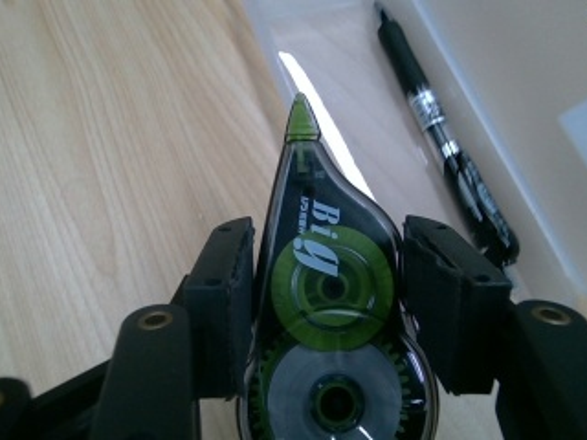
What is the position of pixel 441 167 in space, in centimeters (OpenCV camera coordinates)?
(6.4, -2.3, 17.4)

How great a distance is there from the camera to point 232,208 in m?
0.162

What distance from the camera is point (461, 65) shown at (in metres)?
0.199

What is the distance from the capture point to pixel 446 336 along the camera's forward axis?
0.072 m

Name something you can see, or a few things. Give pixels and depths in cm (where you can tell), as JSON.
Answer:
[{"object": "silver band", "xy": [450, 145]}, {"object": "shallow clear plastic box", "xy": [496, 110]}, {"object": "pale wooden table", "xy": [46, 184], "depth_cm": 15.7}]

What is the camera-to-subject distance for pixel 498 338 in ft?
0.223

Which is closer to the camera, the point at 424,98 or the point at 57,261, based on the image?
the point at 57,261

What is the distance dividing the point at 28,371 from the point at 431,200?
0.165 metres

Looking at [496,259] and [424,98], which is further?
[424,98]

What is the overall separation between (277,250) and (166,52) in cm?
13.8

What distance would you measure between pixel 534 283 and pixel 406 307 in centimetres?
10.8

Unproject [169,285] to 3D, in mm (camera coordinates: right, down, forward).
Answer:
(-46, 24, 149)

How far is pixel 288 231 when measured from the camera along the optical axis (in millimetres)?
88

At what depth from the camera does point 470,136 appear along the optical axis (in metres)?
0.175

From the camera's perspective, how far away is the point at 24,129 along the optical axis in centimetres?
16.3

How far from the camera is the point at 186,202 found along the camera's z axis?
0.161 metres

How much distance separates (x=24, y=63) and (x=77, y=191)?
0.222 ft

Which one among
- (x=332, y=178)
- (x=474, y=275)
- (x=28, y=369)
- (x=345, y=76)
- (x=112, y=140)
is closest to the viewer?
(x=474, y=275)
